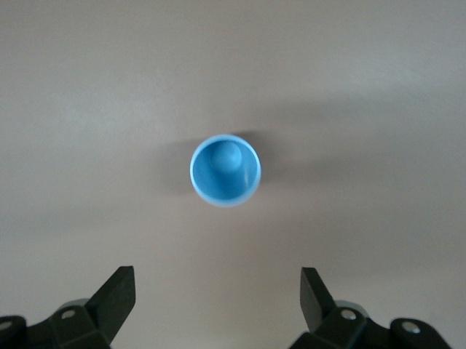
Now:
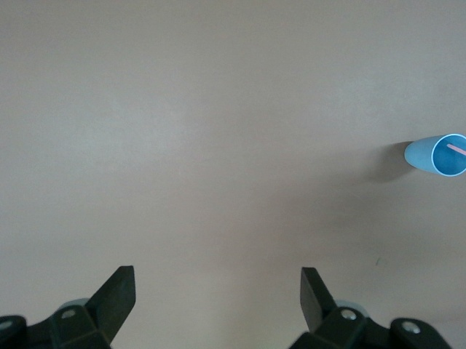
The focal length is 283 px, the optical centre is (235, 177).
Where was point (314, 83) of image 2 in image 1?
[373, 82]
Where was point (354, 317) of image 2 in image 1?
on the gripper
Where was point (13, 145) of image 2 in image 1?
out of view
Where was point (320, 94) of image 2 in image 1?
[380, 99]
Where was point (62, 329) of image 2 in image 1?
on the gripper
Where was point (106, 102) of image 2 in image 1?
[55, 107]
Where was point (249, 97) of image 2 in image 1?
[275, 101]
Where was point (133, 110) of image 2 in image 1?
[98, 120]
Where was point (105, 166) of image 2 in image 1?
[60, 203]
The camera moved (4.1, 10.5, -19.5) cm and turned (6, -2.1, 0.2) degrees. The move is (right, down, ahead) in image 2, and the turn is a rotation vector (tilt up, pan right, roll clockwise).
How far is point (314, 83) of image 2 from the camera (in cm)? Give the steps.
Match in image 1: (373, 82)
Lens distortion: small
With the camera's turn undone = (373, 82) rotated by (-6, 2.1, -0.2) degrees = (382, 112)
Disparity in x = 382 − 314 = 68 px
Pixels from centre = 382 − 235 = 147 px
Depth = (focal length × move right − pixels from centre × move ahead) / disparity = (283 × 4.1 − 147 × (-19.5)) / 68 = (1160.3 − (-2866.5)) / 68 = 4026.8 / 68 = 59.2 cm
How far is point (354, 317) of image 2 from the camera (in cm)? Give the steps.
Match in image 1: it moves with the camera, so can't triangulate
Depth ≈ 10.2 cm
